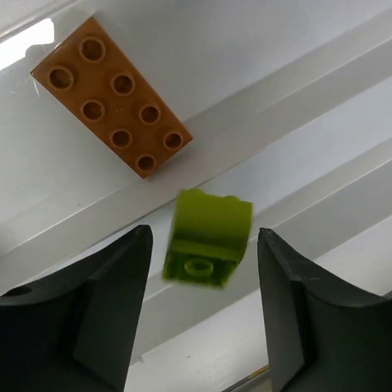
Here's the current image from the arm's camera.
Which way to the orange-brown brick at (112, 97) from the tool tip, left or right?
Left for the orange-brown brick at (112, 97).
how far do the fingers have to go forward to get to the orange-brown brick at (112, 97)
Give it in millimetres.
32 mm.
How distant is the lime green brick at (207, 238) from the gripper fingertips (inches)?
The lime green brick at (207, 238) is 0.6 in away.
